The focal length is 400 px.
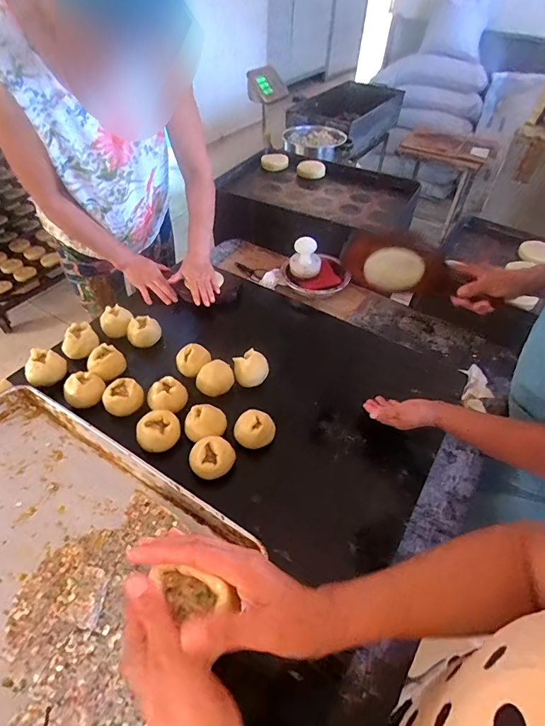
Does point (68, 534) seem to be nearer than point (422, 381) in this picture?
Yes

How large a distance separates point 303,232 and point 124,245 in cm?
50.9

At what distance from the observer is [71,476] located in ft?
2.350

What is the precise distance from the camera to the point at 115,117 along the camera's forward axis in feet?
2.833

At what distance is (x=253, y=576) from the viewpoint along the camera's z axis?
0.984ft

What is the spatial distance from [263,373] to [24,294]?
165.8 cm

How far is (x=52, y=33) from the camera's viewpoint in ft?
2.417

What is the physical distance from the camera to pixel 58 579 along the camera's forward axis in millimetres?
552

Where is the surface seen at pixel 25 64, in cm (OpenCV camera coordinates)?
(-45.3, -54.8, 73.0)

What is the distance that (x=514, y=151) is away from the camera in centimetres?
232.7

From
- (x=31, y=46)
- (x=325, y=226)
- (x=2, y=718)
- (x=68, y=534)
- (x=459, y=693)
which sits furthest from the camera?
(x=325, y=226)

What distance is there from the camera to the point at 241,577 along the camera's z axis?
29.8cm

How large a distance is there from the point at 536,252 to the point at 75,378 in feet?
4.296

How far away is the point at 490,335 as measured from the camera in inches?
41.18

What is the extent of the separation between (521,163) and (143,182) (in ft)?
7.688

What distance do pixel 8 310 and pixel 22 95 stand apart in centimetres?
148.2

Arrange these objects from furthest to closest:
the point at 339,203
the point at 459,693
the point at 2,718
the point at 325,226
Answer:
1. the point at 339,203
2. the point at 325,226
3. the point at 2,718
4. the point at 459,693

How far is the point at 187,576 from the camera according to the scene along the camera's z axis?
31.0 centimetres

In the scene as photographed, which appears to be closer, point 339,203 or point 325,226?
point 325,226

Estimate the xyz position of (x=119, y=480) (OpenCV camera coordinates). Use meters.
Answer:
(-0.272, 0.209, 0.711)

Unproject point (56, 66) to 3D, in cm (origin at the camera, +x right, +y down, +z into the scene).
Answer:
(-42.7, -58.6, 78.9)

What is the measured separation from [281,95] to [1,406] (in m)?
1.865
